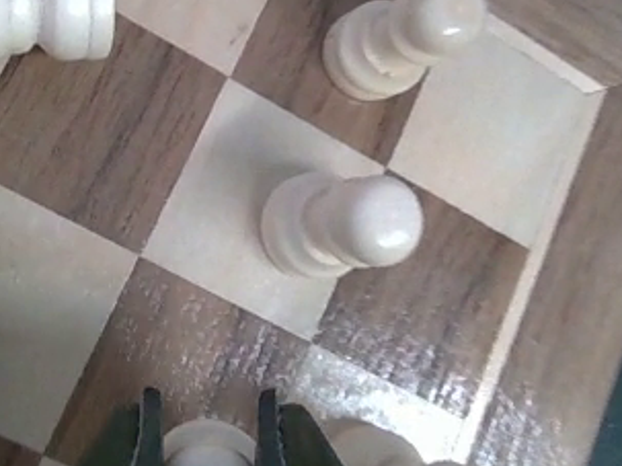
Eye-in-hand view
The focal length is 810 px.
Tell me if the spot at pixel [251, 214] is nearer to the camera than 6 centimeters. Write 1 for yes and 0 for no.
0
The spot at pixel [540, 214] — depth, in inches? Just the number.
5.7
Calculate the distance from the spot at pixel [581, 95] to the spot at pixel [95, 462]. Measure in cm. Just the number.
11.1
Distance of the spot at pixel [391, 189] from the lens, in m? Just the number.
0.103
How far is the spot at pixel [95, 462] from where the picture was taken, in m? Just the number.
0.074
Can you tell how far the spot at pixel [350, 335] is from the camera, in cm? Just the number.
12.9
